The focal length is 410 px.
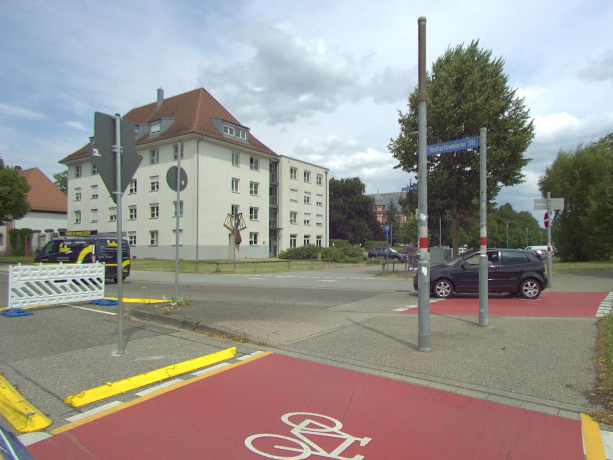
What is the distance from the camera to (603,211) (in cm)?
3011

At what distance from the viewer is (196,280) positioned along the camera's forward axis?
20.7 meters

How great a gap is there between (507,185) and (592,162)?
58.4ft

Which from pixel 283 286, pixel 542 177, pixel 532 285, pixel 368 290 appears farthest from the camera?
pixel 542 177

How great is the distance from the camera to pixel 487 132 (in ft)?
24.6

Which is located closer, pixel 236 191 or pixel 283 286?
pixel 283 286

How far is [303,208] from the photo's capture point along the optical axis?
53017 mm

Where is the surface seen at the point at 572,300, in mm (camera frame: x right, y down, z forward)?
(7448, 1913, 11076)

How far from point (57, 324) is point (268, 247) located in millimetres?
38924

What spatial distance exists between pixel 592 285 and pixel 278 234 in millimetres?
36754

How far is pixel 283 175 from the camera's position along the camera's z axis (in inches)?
1958

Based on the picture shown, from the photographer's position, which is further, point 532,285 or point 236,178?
point 236,178

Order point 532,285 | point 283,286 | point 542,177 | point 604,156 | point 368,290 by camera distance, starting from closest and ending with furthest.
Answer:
point 532,285
point 368,290
point 283,286
point 604,156
point 542,177

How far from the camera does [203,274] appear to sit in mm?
24139

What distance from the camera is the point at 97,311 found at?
32.3 ft

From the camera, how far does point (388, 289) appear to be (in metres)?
15.3

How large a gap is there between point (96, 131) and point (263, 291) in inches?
380

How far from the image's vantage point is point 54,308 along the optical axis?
10563 mm

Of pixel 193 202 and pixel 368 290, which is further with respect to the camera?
pixel 193 202

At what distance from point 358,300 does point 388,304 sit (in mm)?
1483

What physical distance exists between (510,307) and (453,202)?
12.9 metres

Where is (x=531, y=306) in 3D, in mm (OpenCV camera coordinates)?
(5671, 1858, 10026)

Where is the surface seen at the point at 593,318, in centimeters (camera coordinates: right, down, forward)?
(588, 176, 806)
